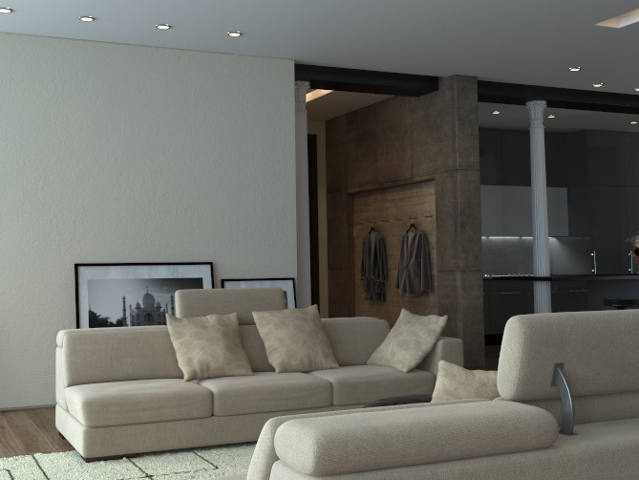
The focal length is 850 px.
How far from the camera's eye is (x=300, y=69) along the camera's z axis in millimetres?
8122

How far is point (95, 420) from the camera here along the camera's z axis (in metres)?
4.71

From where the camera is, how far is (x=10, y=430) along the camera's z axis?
5745 mm

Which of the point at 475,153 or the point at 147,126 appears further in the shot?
the point at 475,153

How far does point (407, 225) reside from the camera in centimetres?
958

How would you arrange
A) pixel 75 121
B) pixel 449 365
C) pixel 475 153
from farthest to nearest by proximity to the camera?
1. pixel 475 153
2. pixel 75 121
3. pixel 449 365

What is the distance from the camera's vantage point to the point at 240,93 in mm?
7529

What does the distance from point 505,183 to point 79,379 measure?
325 inches

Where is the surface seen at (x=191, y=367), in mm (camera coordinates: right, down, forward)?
(-804, 799, 5315)

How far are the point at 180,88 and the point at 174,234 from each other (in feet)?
4.18

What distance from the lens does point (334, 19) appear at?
6529mm

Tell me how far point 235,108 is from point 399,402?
3722mm

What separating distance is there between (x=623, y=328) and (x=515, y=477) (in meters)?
0.69

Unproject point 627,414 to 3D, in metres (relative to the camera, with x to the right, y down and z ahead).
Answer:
(1.01, 0.57, 2.86)

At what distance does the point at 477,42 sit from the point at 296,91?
186 cm

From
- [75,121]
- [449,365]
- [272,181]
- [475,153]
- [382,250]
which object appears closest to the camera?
[449,365]

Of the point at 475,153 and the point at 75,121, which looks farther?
the point at 475,153

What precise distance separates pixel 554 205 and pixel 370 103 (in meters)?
3.92

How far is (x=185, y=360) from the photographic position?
5342 millimetres

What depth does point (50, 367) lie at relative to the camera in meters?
6.73

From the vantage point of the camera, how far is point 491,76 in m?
8.68

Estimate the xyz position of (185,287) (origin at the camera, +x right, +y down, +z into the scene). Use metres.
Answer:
(-1.14, 0.40, 7.20)

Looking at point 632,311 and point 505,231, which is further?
point 505,231
